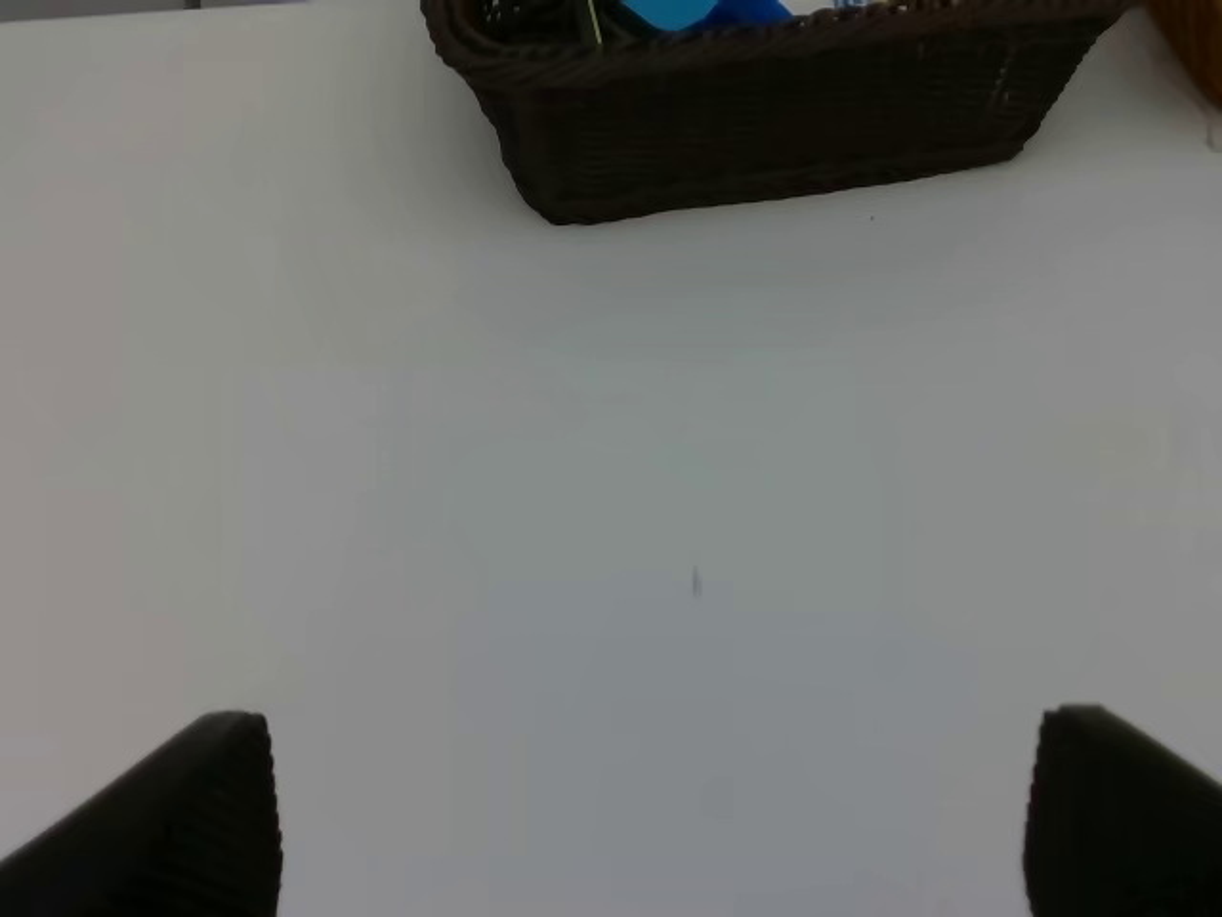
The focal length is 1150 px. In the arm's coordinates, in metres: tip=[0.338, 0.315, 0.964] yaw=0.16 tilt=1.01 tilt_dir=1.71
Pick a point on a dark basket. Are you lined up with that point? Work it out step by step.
Dark basket: at (764, 115)
Spot straight below the gripper: below the image
Offset right in the image ≈ 0.066 m
Offset up in the image ≈ 0.353 m
Image right, in the arm's axes = (cos(yaw), sin(yaw)) = (cos(0.16), sin(0.16)) = (0.987, 0.159)
Image up, in the arm's axes = (-sin(yaw), cos(yaw)) = (-0.159, 0.987)
Move = offset right * image right + offset up * image up = 0.066 * (0.987, 0.159) + 0.353 * (-0.159, 0.987) = (0.009, 0.359) m
Target = tip + move = (0.338, 0.315) + (0.009, 0.359) = (0.347, 0.674) m
Length of the move = sqrt(0.009^2 + 0.359^2) = 0.359 m
Lined up (within 0.02 m)? 0.359 >= 0.02, so no
